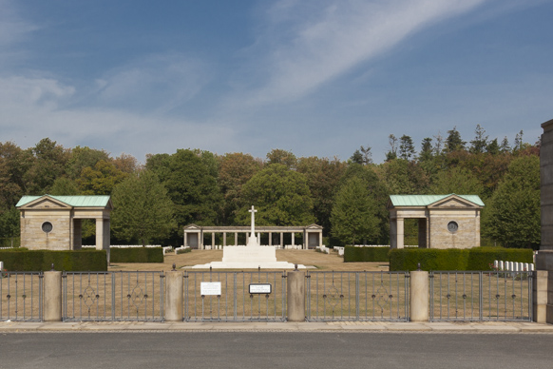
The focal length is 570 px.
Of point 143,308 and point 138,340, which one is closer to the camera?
point 138,340

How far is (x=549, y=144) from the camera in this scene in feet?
50.5

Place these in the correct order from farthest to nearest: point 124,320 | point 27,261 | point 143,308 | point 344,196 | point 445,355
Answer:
point 344,196 > point 27,261 > point 143,308 > point 124,320 > point 445,355

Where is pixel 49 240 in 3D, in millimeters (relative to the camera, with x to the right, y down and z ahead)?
(-19612, 4820, 48063)

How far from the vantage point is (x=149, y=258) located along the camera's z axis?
5045 centimetres

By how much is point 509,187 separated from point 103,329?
59727 mm

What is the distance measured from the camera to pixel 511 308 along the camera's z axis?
18.9 metres

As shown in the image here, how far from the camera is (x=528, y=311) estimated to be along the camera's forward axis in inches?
645

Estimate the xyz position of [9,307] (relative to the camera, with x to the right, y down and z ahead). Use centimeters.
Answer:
(-801, 368, 1641)

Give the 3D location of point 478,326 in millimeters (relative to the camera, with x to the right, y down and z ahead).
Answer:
(4918, 3495, 14116)

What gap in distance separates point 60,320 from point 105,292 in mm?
7594

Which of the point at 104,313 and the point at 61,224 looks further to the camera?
the point at 61,224

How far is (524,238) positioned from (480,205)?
4827mm

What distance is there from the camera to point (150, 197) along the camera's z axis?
209ft

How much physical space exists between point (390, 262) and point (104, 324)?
97.5 ft

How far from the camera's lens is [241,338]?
12.4m

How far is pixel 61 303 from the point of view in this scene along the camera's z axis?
15197 mm

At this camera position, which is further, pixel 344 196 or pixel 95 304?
pixel 344 196

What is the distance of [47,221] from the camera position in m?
48.2

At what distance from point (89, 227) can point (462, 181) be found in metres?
48.1

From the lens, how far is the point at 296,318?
1466 centimetres

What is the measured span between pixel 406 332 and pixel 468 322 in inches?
87.4

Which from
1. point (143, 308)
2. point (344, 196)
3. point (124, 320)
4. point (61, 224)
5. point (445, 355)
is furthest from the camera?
point (344, 196)
